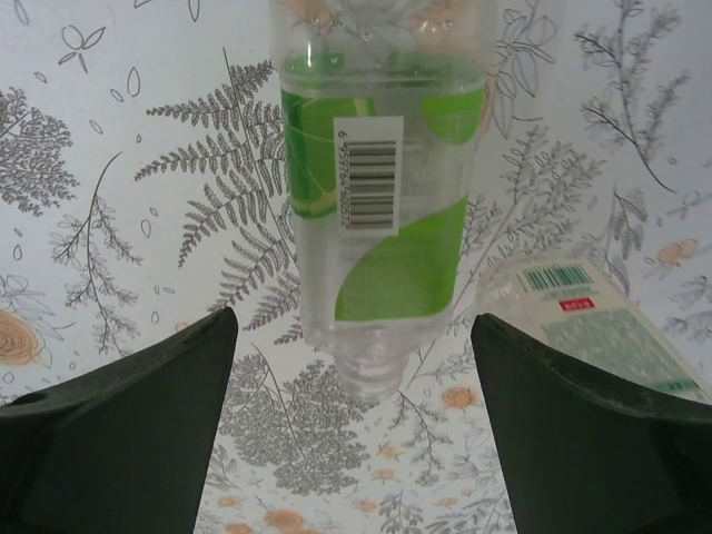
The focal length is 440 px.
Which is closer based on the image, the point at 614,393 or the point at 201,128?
the point at 614,393

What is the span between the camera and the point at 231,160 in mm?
170

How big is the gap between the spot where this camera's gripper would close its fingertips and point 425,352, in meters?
0.101

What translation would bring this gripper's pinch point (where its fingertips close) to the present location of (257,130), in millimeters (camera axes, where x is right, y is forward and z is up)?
(-36, 15, 70)

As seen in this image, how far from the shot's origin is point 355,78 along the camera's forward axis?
4.07 inches

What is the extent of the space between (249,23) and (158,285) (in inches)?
4.79

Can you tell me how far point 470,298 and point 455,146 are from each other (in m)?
0.119

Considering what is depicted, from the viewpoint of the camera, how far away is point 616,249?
204 mm

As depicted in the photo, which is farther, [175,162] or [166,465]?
[175,162]

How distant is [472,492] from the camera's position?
0.332 meters

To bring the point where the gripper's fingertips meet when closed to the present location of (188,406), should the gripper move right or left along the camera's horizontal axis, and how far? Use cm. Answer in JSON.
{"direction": "left", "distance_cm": 4.0}

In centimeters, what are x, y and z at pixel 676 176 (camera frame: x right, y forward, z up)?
(13.5, 18.4, 3.8)

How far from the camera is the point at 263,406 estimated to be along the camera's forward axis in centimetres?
25.9

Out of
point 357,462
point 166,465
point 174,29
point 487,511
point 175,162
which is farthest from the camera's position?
point 487,511

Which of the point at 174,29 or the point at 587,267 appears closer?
the point at 174,29

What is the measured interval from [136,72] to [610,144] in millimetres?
180

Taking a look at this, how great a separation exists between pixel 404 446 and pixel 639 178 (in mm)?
210

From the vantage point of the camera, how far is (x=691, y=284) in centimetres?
21.9

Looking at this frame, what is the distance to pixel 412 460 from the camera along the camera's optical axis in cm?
30.1

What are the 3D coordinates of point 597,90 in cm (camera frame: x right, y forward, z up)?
(8.9, 16.1, 6.5)

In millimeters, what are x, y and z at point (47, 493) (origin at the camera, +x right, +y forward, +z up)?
(-44, 61, -32)

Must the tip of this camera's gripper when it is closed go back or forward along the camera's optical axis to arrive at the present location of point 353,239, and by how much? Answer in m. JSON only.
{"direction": "back", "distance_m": 0.023}

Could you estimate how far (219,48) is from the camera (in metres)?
0.147

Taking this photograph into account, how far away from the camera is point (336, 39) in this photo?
14.7 centimetres

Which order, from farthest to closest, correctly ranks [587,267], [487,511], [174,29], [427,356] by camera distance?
[487,511]
[427,356]
[587,267]
[174,29]

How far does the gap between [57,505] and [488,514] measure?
36.9 centimetres

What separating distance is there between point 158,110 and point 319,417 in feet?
0.630
